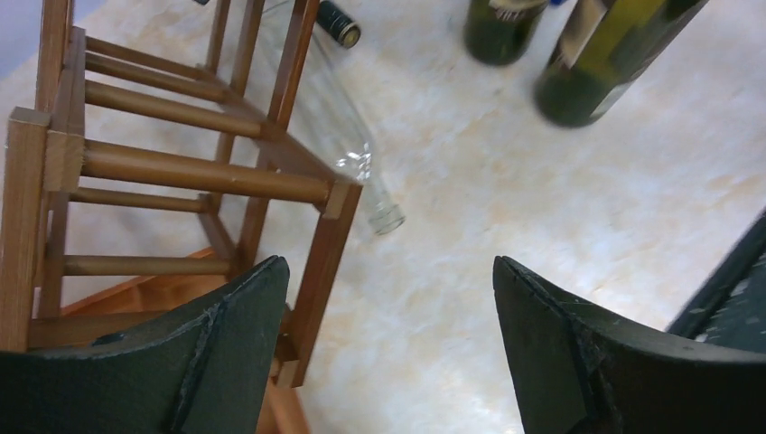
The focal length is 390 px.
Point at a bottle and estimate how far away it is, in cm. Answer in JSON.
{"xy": [501, 23], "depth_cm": 35.6}
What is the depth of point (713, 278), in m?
0.351
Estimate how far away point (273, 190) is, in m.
0.172
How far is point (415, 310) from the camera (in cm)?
35.9
